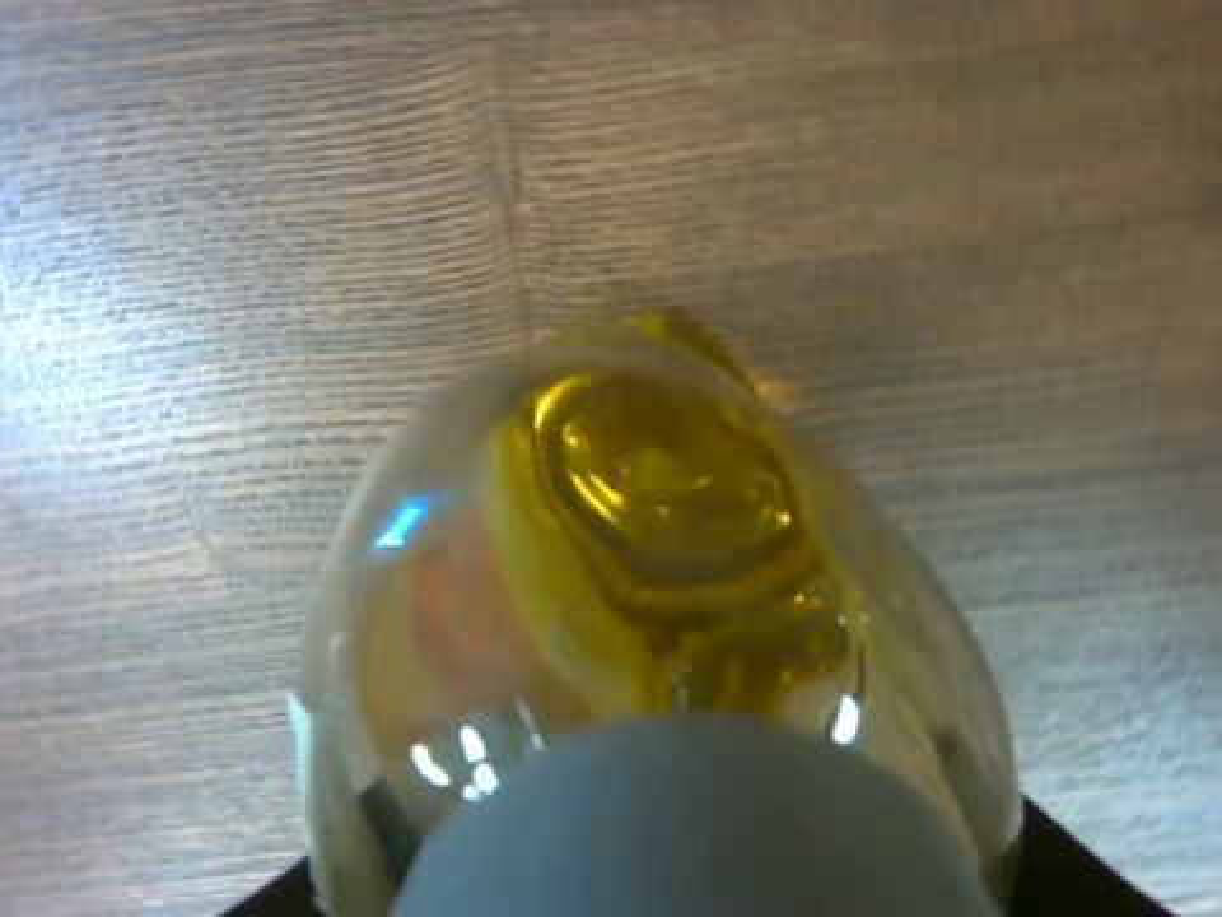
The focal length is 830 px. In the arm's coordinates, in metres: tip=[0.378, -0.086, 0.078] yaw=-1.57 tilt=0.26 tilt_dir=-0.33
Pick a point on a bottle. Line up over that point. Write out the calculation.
Bottle: at (703, 571)
Where the gripper would land: (673, 551)
Gap right in the image ~ 0.007 m
Gap up in the image ~ -0.005 m
Image right, in the arm's axes = (cos(yaw), sin(yaw)) = (cos(-1.57), sin(-1.57)) = (0.001, -1.000)
Image up, in the arm's axes = (-sin(yaw), cos(yaw)) = (1.000, 0.001)
Move = gap right * image right + gap up * image up = 0.007 * (0.001, -1.000) + (-0.005) * (1.000, 0.001) = (-0.005, -0.007) m
Target = tip + move = (0.378, -0.086) + (-0.005, -0.007) = (0.373, -0.093) m
Length of the move = sqrt((-0.005)**2 + (-0.007)**2) = 0.009 m
Lined up to begin with (within 0.02 m)? 0.009 < 0.02, so yes
